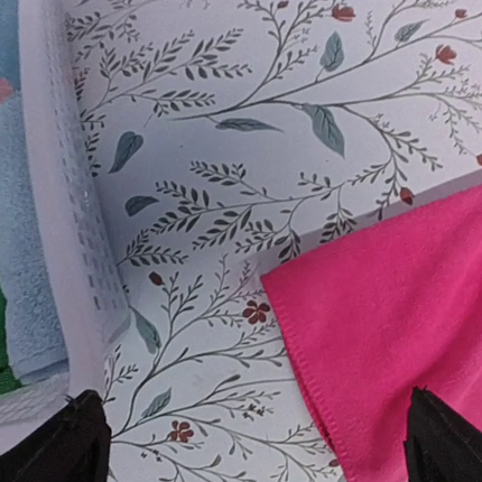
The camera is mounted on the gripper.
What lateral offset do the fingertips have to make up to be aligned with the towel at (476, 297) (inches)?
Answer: 4.7 to the right
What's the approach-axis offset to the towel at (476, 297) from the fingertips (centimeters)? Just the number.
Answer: 8.5
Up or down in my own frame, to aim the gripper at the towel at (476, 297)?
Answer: down
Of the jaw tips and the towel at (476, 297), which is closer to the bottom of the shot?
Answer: the jaw tips
